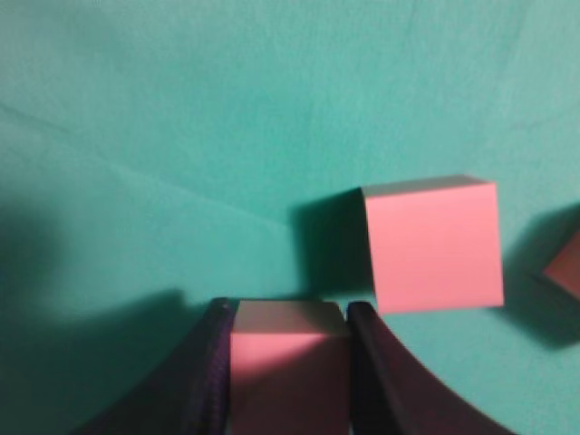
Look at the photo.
Say whether the point at [373, 265] is located less than 26 cm from the camera that shot this. True or false? Answer: True.
Say whether the point at [513, 298] is located less than 20 cm from the camera that shot this. True or false? Answer: True.
Say whether the point at [80, 224] is located less than 8 cm from the camera that shot this. True or false? Answer: False.
Say whether the point at [490, 298] is located less than 26 cm from the camera that shot this. True or false? Answer: True.
Say whether the point at [292, 392] is located less than 6 cm from the camera that shot this. True or false? Answer: False.
Say whether the point at [291, 313] is located less than 7.7 cm from the camera that shot this. True or false? Answer: False.
How far is the point at [292, 392] located from the point at [490, 298]? Answer: Approximately 5 cm.
